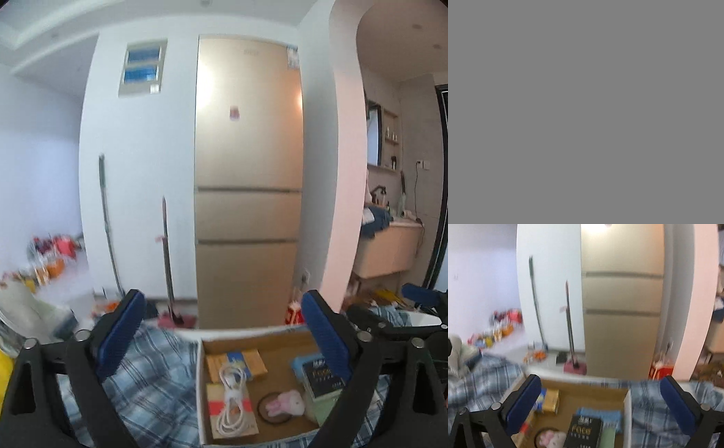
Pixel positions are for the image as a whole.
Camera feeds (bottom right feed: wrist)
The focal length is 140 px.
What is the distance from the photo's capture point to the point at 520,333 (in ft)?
7.759

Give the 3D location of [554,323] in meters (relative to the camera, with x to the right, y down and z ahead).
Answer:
(-0.364, -0.147, 1.613)

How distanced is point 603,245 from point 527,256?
3.381 feet

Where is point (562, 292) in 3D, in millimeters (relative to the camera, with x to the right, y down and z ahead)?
(-250, -454, 1430)

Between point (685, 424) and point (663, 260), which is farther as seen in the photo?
point (663, 260)

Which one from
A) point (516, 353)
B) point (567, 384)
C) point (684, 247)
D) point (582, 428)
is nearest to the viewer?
point (582, 428)

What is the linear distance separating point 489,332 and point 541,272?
1.640 metres

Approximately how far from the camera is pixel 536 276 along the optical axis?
4.614 ft

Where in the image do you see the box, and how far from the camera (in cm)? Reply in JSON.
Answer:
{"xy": [627, 423], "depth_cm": 19.7}

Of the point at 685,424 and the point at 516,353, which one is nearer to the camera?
the point at 685,424

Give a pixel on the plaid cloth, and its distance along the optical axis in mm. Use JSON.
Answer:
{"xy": [658, 411], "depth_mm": 227}

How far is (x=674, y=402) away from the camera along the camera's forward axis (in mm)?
77

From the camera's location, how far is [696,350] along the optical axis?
36.66 inches

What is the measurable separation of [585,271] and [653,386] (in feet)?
2.468

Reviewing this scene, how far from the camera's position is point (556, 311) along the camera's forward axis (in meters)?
1.540

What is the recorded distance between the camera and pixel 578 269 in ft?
4.235

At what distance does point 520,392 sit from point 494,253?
321.8cm

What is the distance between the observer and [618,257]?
0.732 m

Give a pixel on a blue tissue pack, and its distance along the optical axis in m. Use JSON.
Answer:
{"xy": [600, 413], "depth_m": 0.231}

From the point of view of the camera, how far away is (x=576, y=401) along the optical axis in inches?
10.87

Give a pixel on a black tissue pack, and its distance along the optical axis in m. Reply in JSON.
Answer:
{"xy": [584, 434], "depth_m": 0.171}
